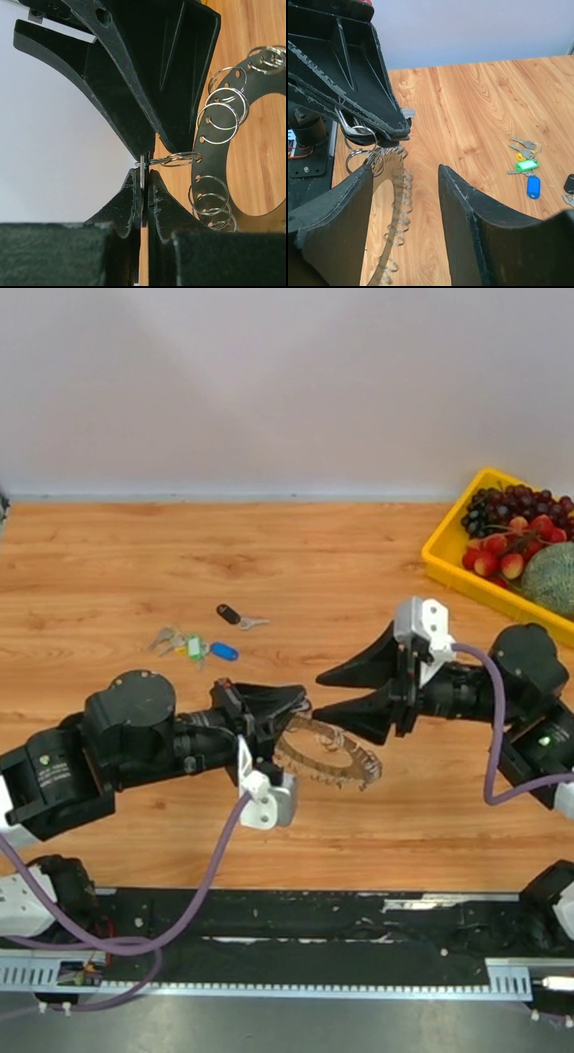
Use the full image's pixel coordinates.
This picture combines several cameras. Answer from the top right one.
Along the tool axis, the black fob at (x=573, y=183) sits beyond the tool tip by 16 centimetres.
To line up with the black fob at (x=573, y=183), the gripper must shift right.
